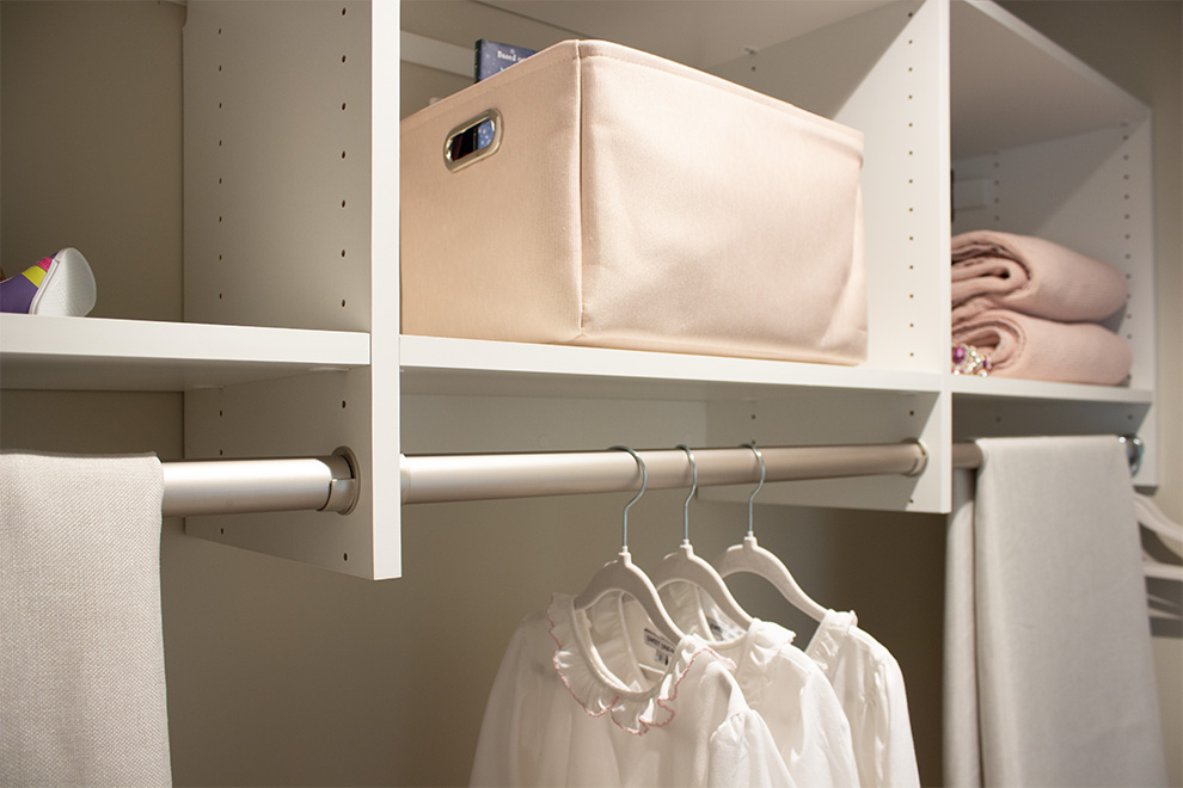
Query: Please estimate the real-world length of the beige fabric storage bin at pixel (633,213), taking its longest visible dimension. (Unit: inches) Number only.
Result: 16.5
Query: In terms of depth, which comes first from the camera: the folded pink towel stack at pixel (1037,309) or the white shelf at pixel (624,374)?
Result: white shelf
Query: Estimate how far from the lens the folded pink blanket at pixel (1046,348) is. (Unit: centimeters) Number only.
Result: 176.5
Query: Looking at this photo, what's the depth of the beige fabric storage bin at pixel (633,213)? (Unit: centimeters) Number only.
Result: 114.7
